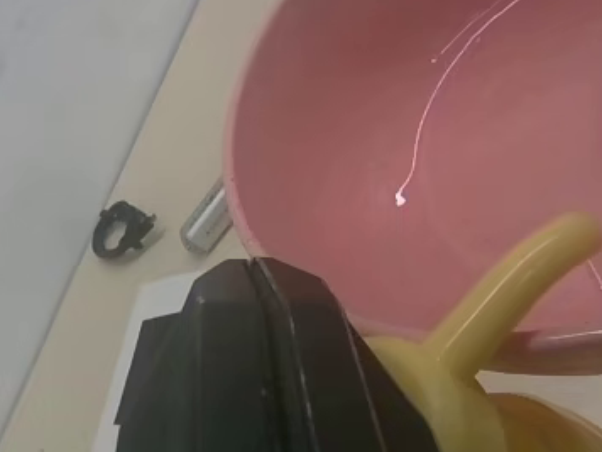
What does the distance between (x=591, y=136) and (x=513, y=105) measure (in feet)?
0.07

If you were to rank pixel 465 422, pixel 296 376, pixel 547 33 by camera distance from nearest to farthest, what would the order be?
pixel 296 376 < pixel 465 422 < pixel 547 33

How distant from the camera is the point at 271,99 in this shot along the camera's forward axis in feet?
0.65

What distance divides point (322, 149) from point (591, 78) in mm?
73

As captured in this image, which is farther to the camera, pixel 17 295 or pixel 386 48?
pixel 17 295

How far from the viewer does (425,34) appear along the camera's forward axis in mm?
208

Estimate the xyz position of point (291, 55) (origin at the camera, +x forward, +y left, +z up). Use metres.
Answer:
(0.202, 0.003, 0.051)

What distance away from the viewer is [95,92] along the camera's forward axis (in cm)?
61.6

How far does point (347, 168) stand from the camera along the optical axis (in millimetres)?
202

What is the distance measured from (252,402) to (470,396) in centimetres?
4.0

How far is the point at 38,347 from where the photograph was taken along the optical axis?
0.57 meters

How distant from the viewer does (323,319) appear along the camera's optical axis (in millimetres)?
76

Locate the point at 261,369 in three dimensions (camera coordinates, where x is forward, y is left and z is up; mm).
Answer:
(67, 4, -14)

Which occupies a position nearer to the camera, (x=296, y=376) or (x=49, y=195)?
(x=296, y=376)

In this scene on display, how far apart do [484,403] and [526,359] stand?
2.1cm

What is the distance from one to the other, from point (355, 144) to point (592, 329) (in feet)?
0.36

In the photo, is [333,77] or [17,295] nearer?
[333,77]

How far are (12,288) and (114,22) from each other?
0.897 ft

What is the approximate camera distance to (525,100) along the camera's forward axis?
7.69 inches

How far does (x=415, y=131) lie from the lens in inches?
8.07

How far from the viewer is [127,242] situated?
0.50 m

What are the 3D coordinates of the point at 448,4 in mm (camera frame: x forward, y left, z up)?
(206, -43, 66)

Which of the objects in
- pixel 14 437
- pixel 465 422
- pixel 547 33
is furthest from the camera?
pixel 14 437
